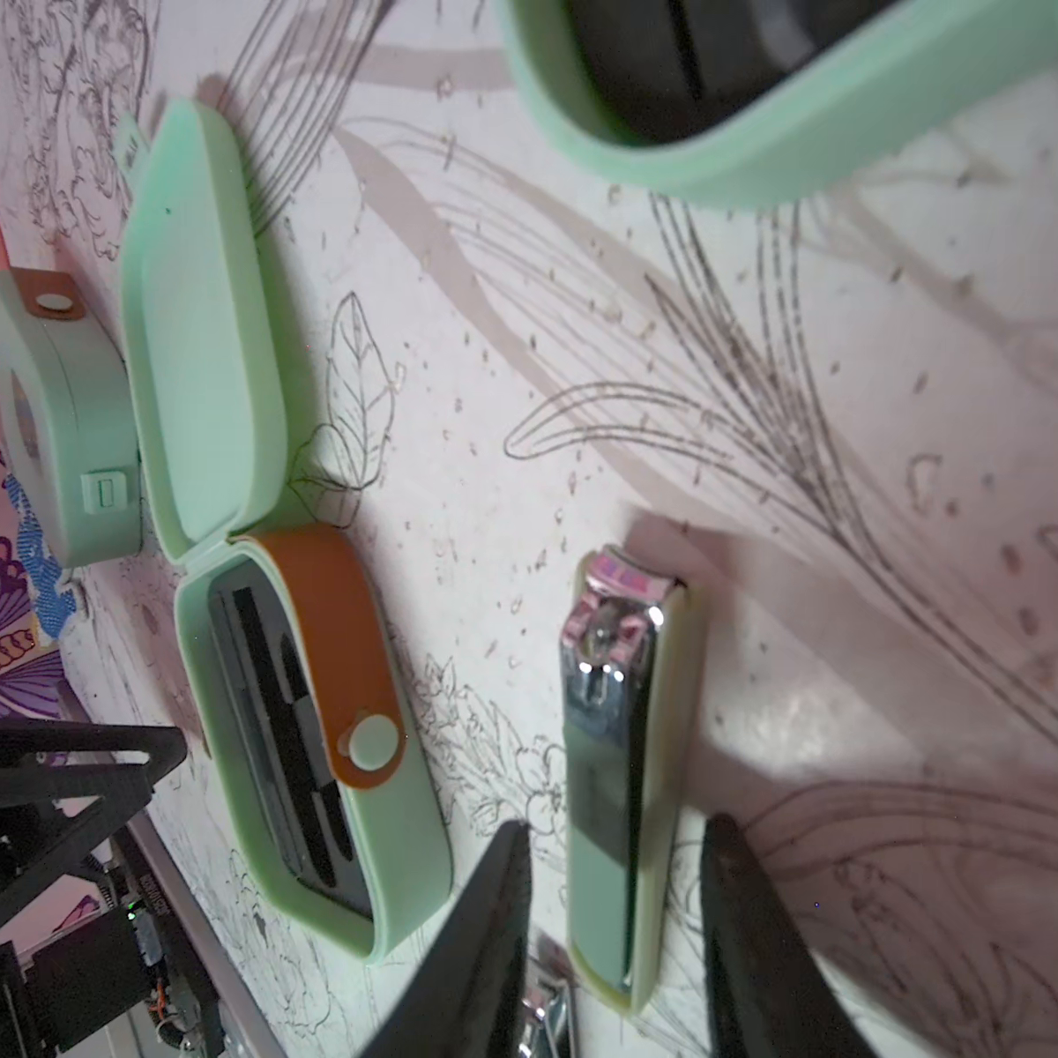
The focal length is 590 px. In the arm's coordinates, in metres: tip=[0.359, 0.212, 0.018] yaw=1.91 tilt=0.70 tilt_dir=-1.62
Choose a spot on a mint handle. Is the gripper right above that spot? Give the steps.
Mint handle: pixel (614, 733)
Going straight down, the gripper lands at: (625, 852)
Gap right in the image ≈ 0.002 m
Gap up in the image ≈ 0.023 m
Image right, in the arm's axes = (cos(yaw), sin(yaw)) = (cos(1.91), sin(1.91)) = (-0.333, 0.943)
Image up, in the arm's axes = (-sin(yaw), cos(yaw)) = (-0.943, -0.333)
Move = gap right × image right + gap up × image up = 0.002 × (-0.333, 0.943) + 0.023 × (-0.943, -0.333) = (-0.022, -0.006) m
Target = tip + move = (0.359, 0.212) + (-0.022, -0.006) = (0.337, 0.206) m
Distance to move = √((-0.022)² + (-0.006)²) = 0.023 m
Lined up (within 0.02 m)? 0.023 ≥ 0.02, so no
